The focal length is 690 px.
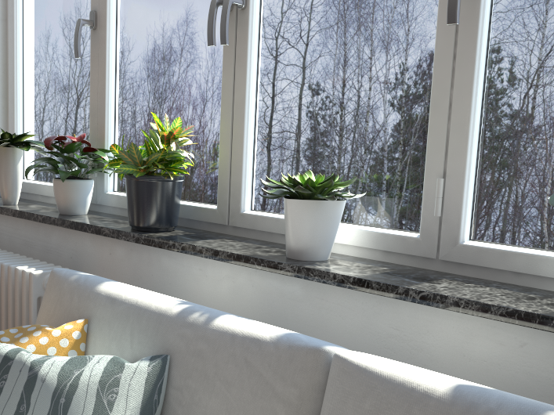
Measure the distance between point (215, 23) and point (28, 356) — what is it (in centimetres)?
116

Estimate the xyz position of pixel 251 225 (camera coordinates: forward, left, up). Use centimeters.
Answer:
(219, 8, -6)

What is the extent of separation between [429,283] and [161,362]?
0.63 m

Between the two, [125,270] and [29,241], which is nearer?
[125,270]

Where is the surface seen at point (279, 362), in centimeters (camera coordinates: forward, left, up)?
(139, 0, -31)

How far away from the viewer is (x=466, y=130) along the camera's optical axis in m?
1.70

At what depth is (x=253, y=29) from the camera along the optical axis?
7.15ft

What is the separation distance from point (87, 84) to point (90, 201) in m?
0.52

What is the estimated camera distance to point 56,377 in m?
1.48

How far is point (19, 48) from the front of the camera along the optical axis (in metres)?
3.17

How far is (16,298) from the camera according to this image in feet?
7.68

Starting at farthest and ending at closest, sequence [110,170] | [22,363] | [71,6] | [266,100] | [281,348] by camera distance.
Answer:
1. [71,6]
2. [110,170]
3. [266,100]
4. [22,363]
5. [281,348]

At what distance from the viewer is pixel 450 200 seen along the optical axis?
1.73 m

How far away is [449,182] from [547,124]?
26cm

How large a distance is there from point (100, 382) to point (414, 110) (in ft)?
3.40

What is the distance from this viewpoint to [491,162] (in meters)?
1.70

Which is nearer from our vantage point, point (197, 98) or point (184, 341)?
point (184, 341)

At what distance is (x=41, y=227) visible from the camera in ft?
8.65

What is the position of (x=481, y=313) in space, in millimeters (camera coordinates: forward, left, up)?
(1415, -417, -217)

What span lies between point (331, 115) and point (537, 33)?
607mm

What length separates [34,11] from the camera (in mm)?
3099

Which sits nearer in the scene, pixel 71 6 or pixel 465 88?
pixel 465 88

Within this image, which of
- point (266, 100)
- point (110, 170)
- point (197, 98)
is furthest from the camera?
point (110, 170)
